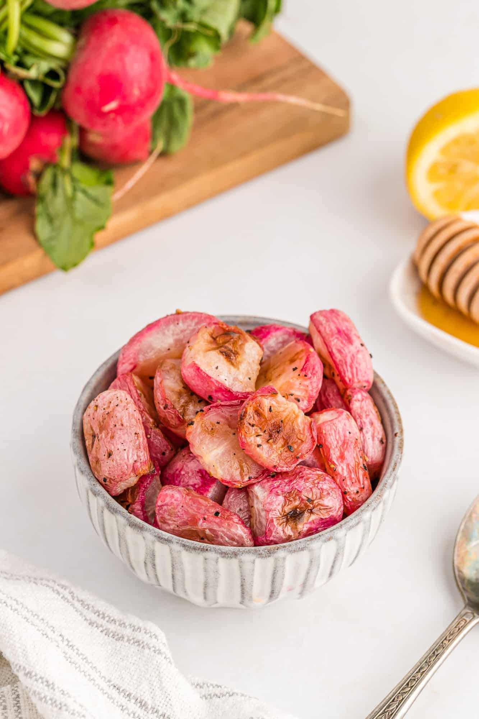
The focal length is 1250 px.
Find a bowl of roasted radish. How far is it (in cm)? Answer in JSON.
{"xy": [238, 456], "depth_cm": 43.1}
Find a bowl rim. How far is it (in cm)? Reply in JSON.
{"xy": [219, 548], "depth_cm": 41.6}
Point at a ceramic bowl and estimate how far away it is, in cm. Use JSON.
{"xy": [232, 563], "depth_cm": 41.9}
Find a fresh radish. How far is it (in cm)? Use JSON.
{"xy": [134, 76], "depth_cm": 59.0}
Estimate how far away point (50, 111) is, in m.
0.624
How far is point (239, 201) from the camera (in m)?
0.678
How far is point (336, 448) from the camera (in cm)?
43.6
